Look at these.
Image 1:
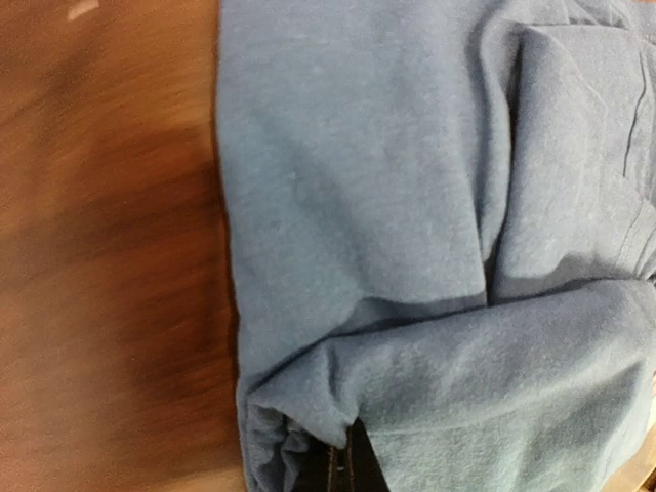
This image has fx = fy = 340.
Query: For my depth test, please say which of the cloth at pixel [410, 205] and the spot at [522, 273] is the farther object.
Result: the spot at [522, 273]
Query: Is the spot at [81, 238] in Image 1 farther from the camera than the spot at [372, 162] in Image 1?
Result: no
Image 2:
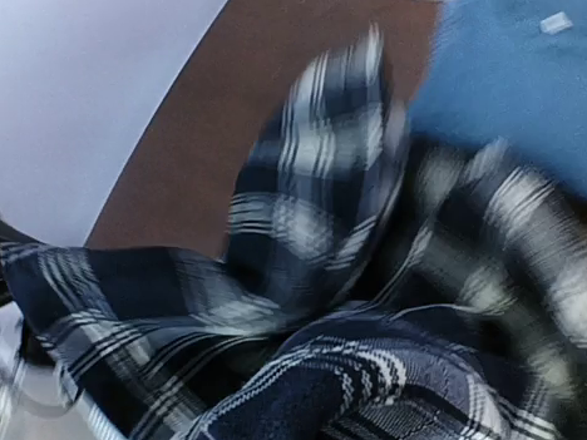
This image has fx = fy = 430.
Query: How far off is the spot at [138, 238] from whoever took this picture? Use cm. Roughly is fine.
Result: around 66cm
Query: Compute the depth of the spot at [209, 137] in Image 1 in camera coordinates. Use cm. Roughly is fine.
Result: around 7cm
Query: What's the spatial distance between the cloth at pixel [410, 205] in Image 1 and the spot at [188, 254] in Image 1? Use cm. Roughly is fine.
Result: around 6cm
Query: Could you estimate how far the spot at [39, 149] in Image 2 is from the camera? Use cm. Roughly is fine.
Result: around 65cm
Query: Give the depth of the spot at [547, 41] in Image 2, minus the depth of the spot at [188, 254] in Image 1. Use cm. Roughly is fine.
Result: 28cm
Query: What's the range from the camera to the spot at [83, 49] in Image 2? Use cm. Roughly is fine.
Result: around 64cm
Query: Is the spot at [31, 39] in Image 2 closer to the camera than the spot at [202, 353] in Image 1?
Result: no
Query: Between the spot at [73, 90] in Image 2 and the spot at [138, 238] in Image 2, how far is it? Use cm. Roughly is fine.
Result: around 29cm
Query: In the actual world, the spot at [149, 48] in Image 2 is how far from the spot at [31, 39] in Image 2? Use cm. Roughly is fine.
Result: around 23cm
